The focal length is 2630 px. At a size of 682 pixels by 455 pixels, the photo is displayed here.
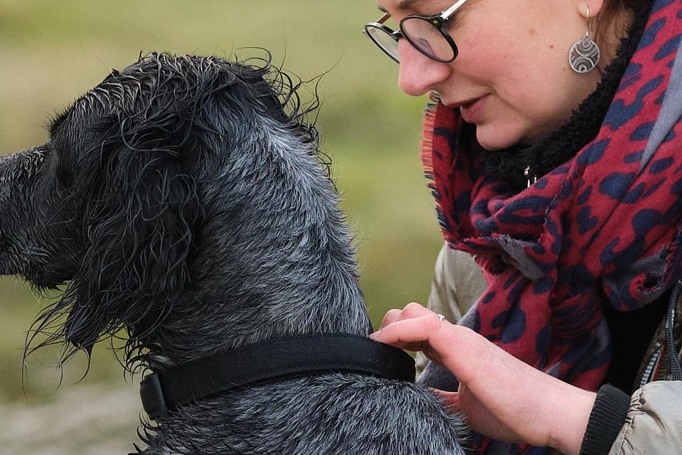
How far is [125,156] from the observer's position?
184 inches

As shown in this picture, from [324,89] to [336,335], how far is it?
14516mm

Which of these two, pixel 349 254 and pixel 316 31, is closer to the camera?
pixel 349 254

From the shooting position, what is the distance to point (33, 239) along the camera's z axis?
5.12m

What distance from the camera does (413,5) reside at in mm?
5199

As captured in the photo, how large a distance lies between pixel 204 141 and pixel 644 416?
3.30 ft

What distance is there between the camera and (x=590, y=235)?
202 inches

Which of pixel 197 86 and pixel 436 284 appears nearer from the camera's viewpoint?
pixel 197 86

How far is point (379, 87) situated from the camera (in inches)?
782

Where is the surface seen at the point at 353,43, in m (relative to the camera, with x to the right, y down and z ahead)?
(0.10, -1.43, 20.58)

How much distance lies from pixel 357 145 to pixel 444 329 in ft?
46.7

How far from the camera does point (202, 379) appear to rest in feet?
15.6

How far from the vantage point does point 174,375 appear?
15.9 feet

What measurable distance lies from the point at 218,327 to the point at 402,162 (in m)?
13.7

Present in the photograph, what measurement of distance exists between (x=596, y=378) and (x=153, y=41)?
47.5 ft

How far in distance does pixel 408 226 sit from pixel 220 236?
40.1ft

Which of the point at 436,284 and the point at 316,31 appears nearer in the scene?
the point at 436,284

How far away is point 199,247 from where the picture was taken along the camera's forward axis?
4.82 m

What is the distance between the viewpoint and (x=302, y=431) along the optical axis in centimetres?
451

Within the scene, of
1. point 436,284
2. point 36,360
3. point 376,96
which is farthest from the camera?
point 376,96

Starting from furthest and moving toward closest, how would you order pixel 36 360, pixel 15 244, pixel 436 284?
pixel 36 360 → pixel 436 284 → pixel 15 244

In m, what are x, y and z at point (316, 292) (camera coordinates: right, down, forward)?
(-0.04, 0.12, 4.78)

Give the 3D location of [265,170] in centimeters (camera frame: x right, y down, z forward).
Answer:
(-14, -11, 485)
